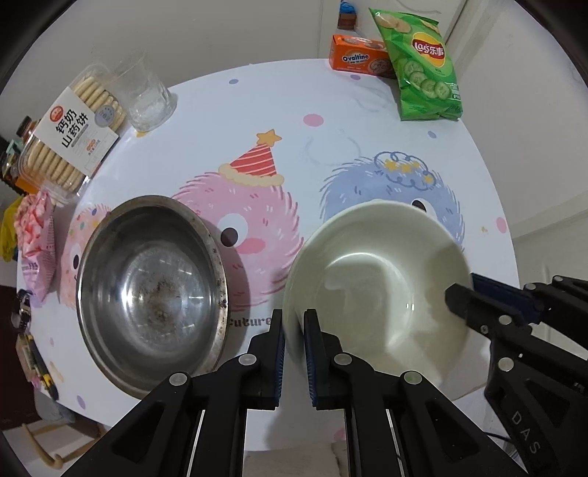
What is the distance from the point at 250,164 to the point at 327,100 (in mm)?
150

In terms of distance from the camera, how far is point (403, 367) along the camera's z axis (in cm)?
12.6

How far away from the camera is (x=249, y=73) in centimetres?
29.9

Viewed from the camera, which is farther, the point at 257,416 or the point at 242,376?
the point at 257,416

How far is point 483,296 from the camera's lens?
8.5cm

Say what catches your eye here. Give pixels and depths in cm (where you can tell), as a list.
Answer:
- orange Ovaltine box (355, 57)
- steel bowl (150, 290): 20.6 cm
- cream white bowl (378, 279): 15.6 cm
- glass (143, 95)
- biscuit box (70, 132)
- round table (331, 147): 25.3 cm

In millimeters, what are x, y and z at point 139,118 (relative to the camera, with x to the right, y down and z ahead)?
(-228, -186, 246)

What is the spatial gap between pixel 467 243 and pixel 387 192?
0.407ft

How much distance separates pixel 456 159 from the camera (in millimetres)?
254

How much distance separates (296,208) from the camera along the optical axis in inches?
9.16

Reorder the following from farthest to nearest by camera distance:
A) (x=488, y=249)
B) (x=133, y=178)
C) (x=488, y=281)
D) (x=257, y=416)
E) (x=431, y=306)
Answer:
1. (x=133, y=178)
2. (x=488, y=249)
3. (x=257, y=416)
4. (x=431, y=306)
5. (x=488, y=281)

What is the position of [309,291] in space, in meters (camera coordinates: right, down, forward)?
(0.010, 0.034, 0.145)

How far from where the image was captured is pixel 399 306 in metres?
0.151

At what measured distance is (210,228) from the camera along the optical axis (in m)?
0.228

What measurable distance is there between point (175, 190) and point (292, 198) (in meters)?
0.141

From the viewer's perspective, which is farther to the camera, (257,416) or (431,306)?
(257,416)

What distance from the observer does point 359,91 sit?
0.931 ft

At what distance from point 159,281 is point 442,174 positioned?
0.368 meters
